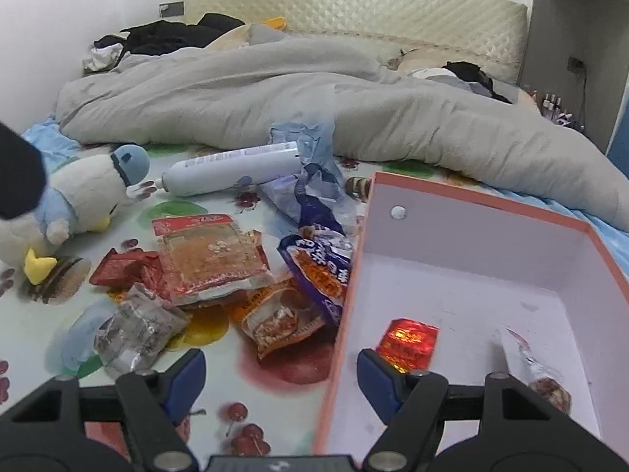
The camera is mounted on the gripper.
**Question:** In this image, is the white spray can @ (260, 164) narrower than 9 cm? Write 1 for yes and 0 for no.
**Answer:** 1

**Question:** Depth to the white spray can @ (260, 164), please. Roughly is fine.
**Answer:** 54 cm

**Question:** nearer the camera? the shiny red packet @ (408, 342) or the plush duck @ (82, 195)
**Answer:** The shiny red packet

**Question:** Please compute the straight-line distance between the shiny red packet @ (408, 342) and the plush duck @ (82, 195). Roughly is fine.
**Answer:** 44 cm

